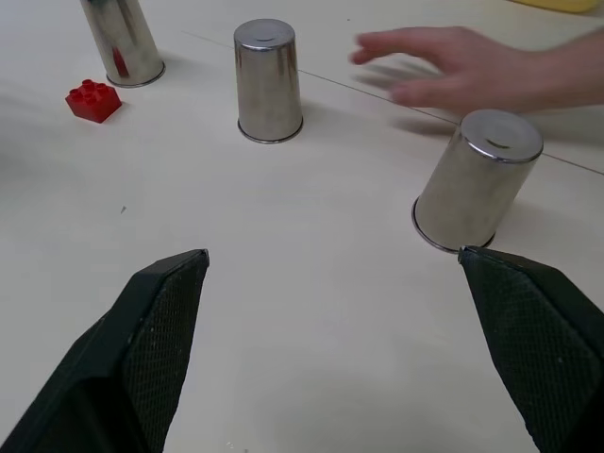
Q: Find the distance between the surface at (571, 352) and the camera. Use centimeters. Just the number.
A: 6.2
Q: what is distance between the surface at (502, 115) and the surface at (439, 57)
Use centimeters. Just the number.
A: 9.9
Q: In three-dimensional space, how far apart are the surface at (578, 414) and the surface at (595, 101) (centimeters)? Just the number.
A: 28.8
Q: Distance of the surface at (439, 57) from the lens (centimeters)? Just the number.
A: 29.7
